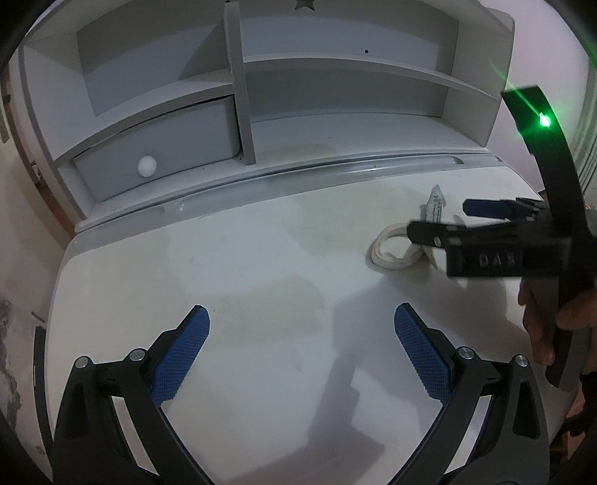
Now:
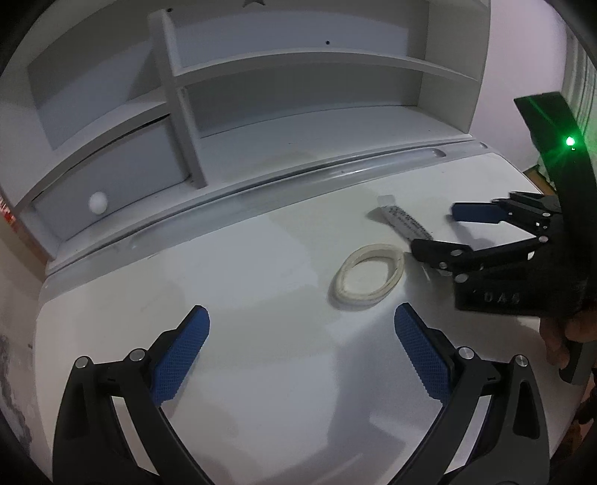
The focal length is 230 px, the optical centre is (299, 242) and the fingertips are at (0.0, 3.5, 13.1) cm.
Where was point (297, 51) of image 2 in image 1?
[344, 58]
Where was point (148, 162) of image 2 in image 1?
[203, 135]
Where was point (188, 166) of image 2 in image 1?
[241, 144]
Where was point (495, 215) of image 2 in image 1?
[500, 211]
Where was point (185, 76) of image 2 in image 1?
[252, 64]
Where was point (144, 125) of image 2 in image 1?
[204, 101]
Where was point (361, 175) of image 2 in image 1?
[385, 171]
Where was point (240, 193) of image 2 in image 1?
[285, 173]
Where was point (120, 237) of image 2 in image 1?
[159, 202]
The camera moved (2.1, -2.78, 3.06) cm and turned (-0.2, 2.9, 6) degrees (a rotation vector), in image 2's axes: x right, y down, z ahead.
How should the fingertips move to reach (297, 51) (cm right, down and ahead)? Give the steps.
Match in image 1: (344, 58)
Lens distortion: too large to triangulate
Estimated depth ≈ 15.8 cm
Right of the camera ≈ -0.2 cm
Down from the camera ≈ -17.8 cm
Offset = (right, down, depth) − fingertips = (-0.2, -17.8, 15.8) − (0.0, 3.5, 13.1) = (-0.2, -21.3, 2.7) cm
Is that point where the fingertips would close? no
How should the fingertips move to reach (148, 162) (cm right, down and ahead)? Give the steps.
Match in image 1: (203, 135)
Lens distortion: too large to triangulate
Estimated depth ≈ 18.6 cm
Right of the camera ≈ -15.3 cm
Down from the camera ≈ -8.2 cm
Offset = (right, down, depth) − fingertips = (-15.3, -8.2, 18.6) − (0.0, 3.5, 13.1) = (-15.3, -11.7, 5.5) cm
Is that point where the fingertips would close? no
